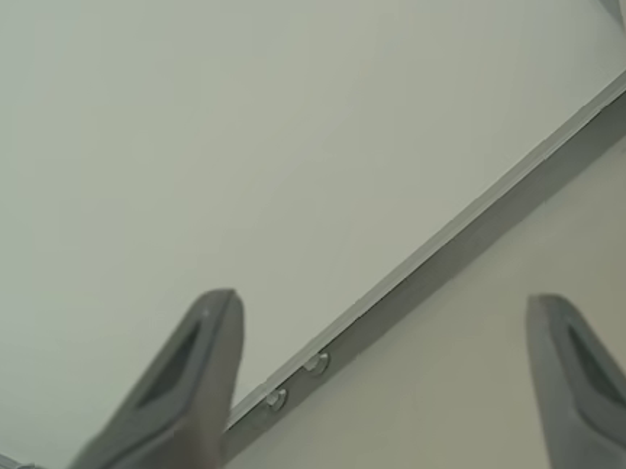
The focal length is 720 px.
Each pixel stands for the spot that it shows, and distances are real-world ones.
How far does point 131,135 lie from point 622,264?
0.52m

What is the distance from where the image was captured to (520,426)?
0.68m

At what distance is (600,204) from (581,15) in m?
0.21

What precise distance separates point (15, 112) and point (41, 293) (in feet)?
0.75

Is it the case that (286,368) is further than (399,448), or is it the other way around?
(286,368)

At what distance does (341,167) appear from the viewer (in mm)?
793

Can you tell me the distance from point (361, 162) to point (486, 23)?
0.20 meters

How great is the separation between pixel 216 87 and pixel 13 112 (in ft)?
0.68

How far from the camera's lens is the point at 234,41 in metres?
0.71

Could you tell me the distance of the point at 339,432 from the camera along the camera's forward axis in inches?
35.38

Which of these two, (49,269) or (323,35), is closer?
(323,35)

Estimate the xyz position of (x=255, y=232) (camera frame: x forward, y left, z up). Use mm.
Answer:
(829, 66, 1)

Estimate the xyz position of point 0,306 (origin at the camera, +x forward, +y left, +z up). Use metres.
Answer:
(0.863, 0.370, -0.087)

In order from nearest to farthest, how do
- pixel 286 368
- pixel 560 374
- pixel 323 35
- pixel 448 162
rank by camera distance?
pixel 560 374 < pixel 323 35 < pixel 448 162 < pixel 286 368

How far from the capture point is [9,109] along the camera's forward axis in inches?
28.99

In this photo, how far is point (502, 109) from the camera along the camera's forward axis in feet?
2.52

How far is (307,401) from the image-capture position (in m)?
1.00

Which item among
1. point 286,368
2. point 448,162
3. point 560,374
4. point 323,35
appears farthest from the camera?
point 286,368

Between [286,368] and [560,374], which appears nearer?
[560,374]

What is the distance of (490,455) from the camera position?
690 millimetres

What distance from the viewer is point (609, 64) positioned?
746 millimetres

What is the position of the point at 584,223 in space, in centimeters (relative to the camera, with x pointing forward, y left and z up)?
(77.3, -30.2, 1.1)

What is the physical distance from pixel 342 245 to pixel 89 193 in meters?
0.29
